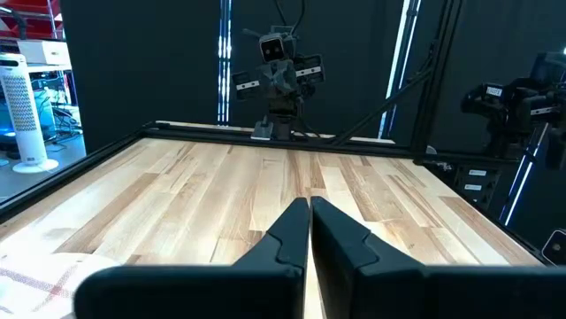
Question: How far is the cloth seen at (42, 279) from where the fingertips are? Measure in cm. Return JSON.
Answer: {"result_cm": 34.4}

